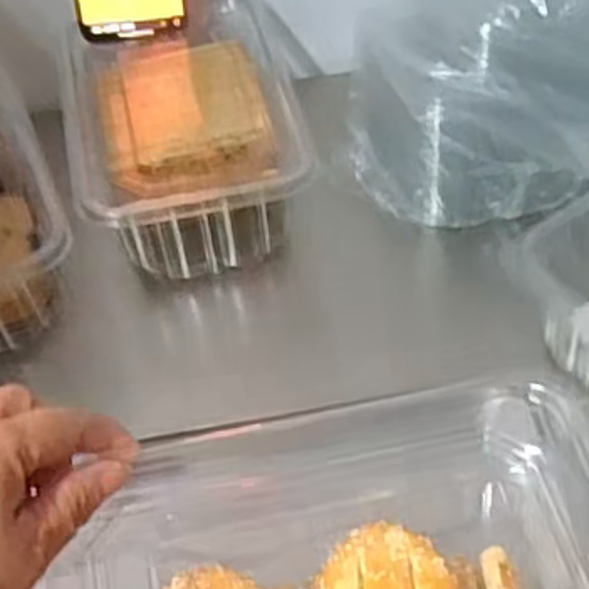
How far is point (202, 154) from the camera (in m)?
0.679
